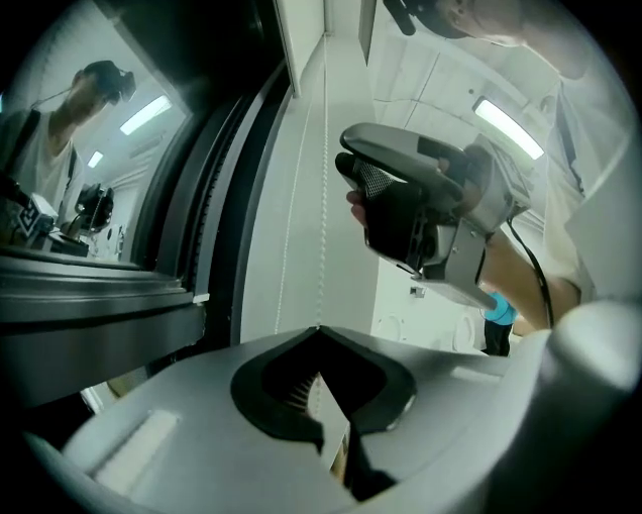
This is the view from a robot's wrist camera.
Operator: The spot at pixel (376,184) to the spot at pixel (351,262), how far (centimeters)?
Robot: roughly 14 centimeters
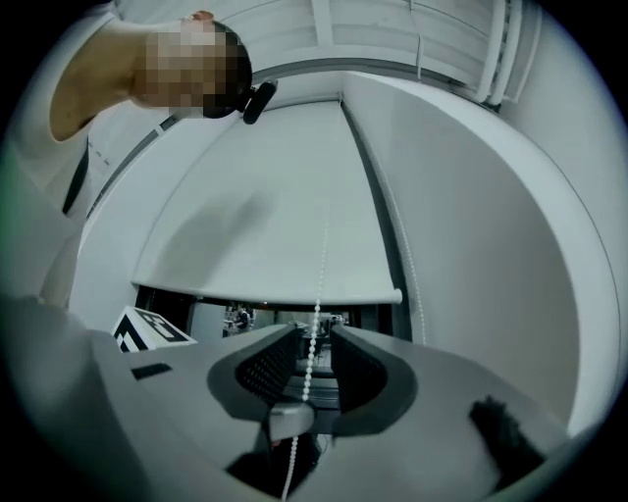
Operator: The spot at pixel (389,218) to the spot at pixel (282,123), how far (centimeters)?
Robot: roughly 73 centimeters
